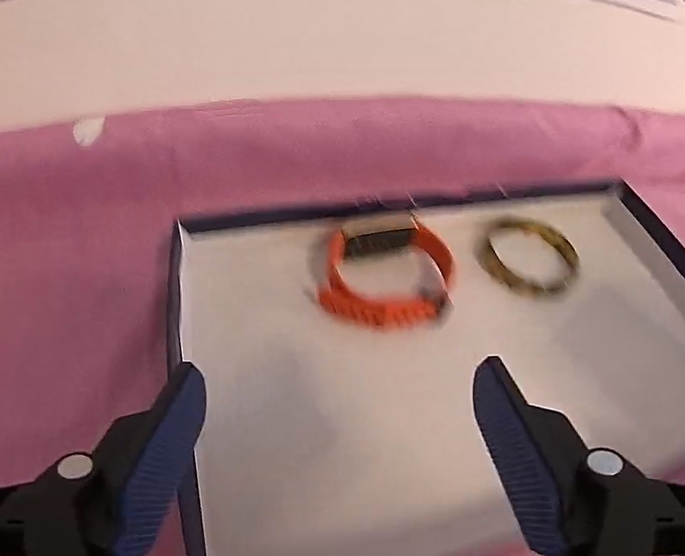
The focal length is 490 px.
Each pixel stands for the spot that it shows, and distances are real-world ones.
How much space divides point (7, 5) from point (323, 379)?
295 mm

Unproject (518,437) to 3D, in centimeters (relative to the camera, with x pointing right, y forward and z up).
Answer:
(3.4, 8.8, -3.2)

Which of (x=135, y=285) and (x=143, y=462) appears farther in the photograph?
(x=135, y=285)

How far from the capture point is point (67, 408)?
191 mm

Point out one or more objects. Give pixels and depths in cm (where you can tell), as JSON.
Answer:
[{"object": "orange watch band", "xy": [386, 274]}, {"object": "white tray", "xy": [612, 413], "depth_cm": 20.9}, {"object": "tortoiseshell bangle", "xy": [529, 258]}]

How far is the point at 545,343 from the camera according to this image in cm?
23.8

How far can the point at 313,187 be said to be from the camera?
1.089ft

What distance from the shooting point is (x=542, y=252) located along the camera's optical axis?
285mm

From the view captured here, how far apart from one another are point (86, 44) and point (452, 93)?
259mm

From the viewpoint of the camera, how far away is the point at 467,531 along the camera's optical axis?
17.1 cm

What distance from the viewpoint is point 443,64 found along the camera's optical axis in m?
0.318

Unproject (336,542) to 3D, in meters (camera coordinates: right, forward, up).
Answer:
(-0.002, 0.165, -0.101)

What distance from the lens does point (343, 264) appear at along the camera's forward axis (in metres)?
0.265

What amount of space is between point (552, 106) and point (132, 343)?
34.5 cm

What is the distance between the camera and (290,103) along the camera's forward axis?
31.0 centimetres

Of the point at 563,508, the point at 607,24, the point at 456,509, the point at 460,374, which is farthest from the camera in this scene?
the point at 607,24

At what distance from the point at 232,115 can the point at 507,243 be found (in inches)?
7.63

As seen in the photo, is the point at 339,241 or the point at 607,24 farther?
the point at 607,24
